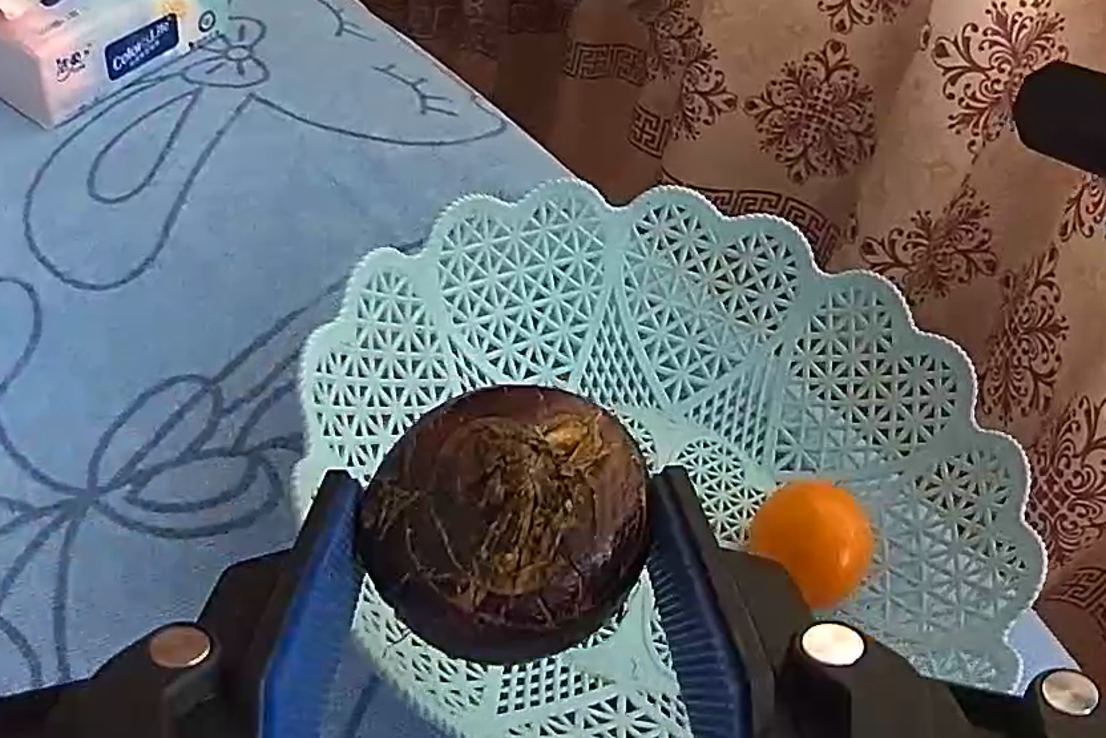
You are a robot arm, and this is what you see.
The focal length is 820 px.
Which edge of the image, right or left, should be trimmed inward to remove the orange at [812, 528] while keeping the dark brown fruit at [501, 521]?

right

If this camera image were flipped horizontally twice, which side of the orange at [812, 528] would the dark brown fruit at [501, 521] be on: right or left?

left

